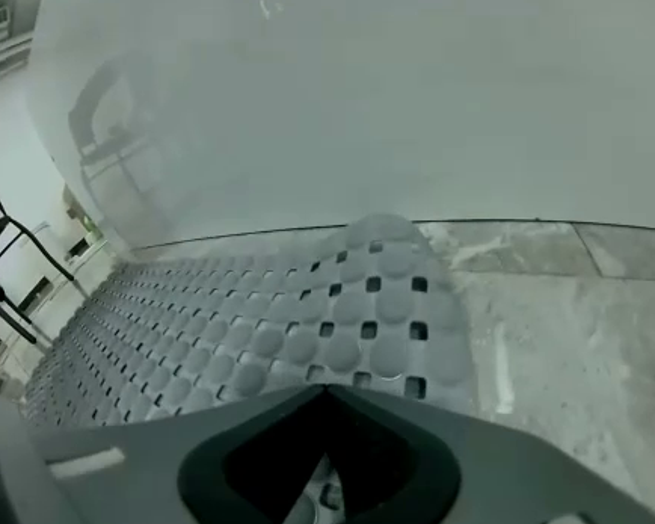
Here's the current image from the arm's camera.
<question>Along the viewing direction, how far away is the spot at pixel <172, 340>, in centimetres?</question>
<answer>17.2 cm</answer>
<question>The spot at pixel <190, 174> or the spot at pixel <199, 320>, which one's closer?</question>
<answer>The spot at pixel <199, 320></answer>
<question>For this image, determine the depth of the spot at pixel <207, 298>. Answer in centimetres.</question>
<answer>20.4 cm</answer>
<question>Find which of the spot at pixel <384, 194> and the spot at pixel <432, 133> lies farther from the camera.</question>
<answer>The spot at pixel <384, 194></answer>
<question>The spot at pixel <237, 281> is how far from the spot at pixel <384, 194>, in centimetres?</question>
<answer>15.6 cm</answer>
<question>Does the spot at pixel <237, 281> sit beyond the 11 cm mark from the camera? Write 1 for yes and 0 for no.</question>
<answer>1</answer>
